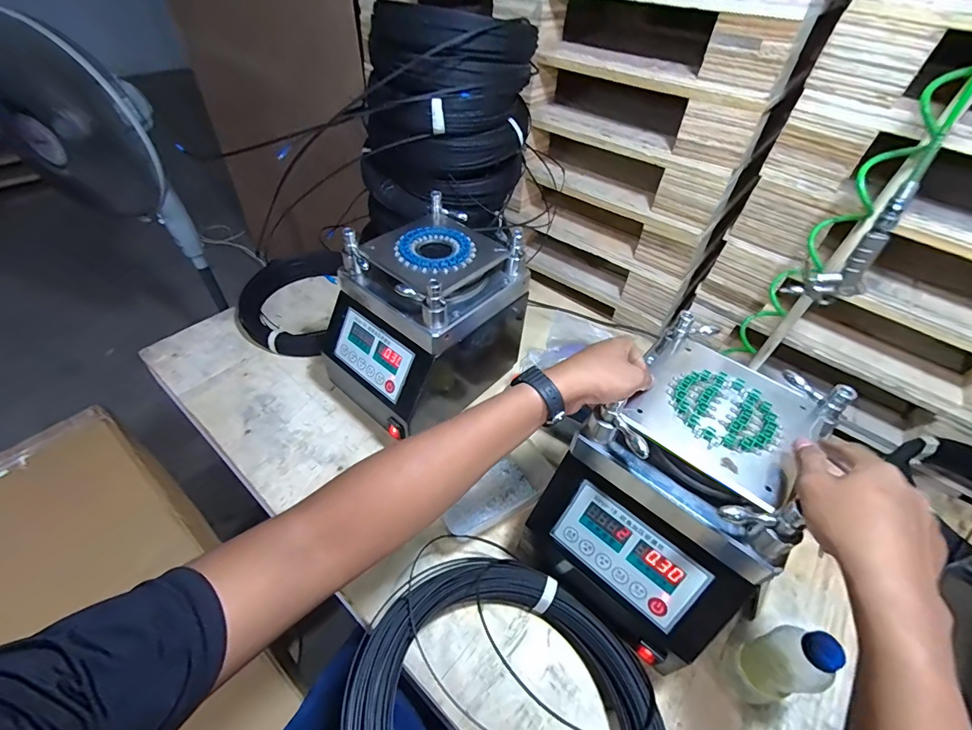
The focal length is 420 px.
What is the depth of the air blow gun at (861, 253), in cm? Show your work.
Opposite edges: (784, 294), (918, 182)
True span ≈ 23.5 cm
Span in pixels = sqrt((918 - 784)^2 + (294 - 182)^2) = 175 px
Distance = focal length * true span / span in pixels = 420 * 23.5 / 175 = 56.4 cm
